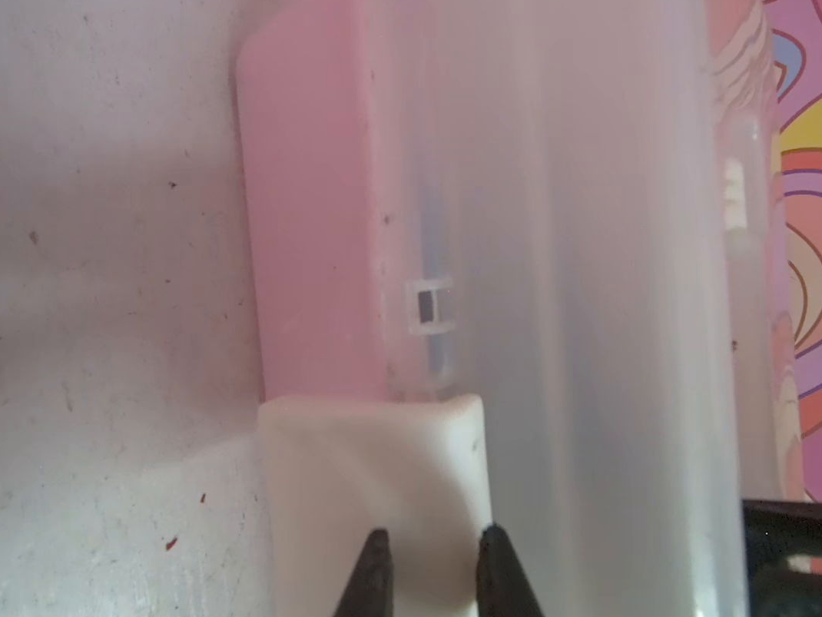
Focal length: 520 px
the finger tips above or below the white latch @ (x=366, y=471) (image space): below
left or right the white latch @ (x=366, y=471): left
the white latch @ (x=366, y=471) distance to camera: 4.0 in
